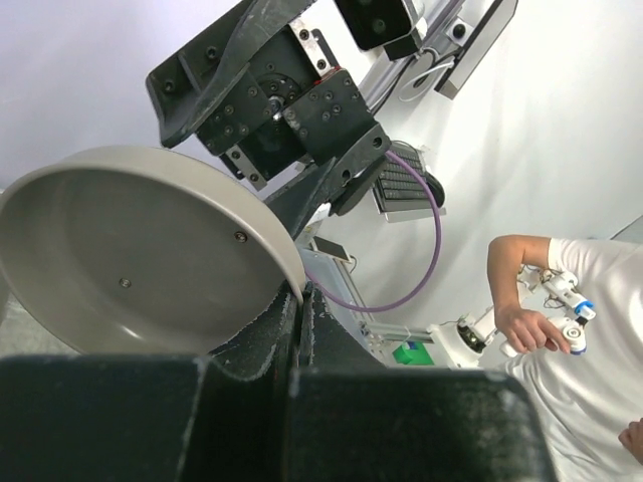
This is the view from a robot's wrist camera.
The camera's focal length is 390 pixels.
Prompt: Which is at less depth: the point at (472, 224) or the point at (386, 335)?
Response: Of the point at (386, 335) and the point at (472, 224), the one nearer the lens is the point at (386, 335).

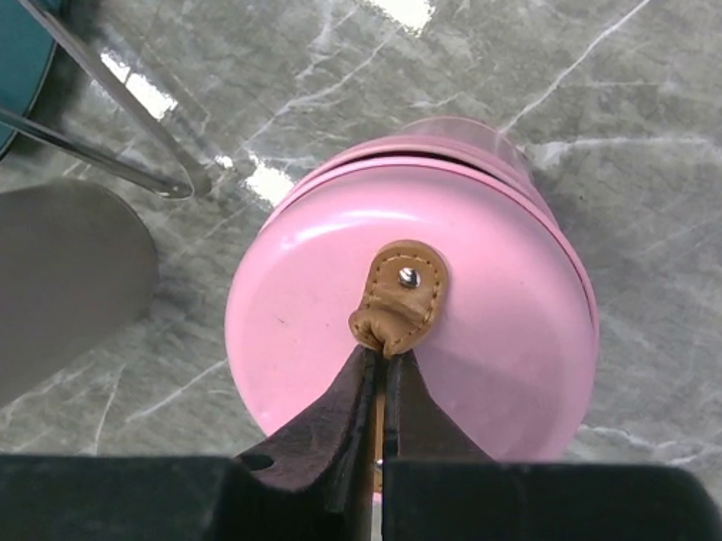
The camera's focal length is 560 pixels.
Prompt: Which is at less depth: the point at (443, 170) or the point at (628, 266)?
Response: Of the point at (628, 266) and the point at (443, 170), the one nearer the lens is the point at (443, 170).

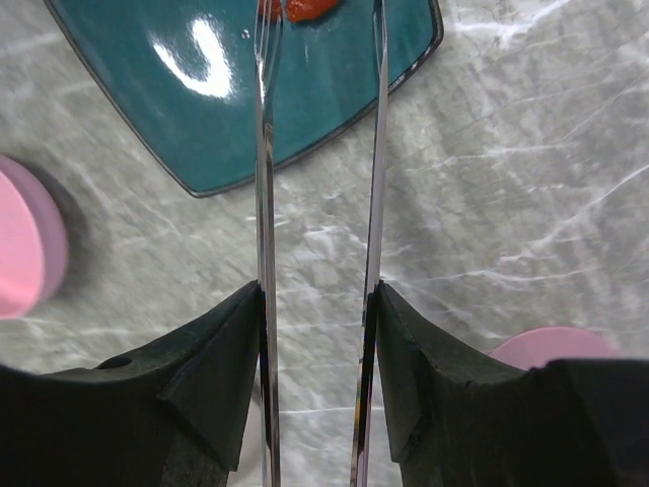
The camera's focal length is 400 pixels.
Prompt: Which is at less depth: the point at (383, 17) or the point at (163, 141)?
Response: Of the point at (163, 141) and the point at (383, 17), the one nearer the lens is the point at (383, 17).

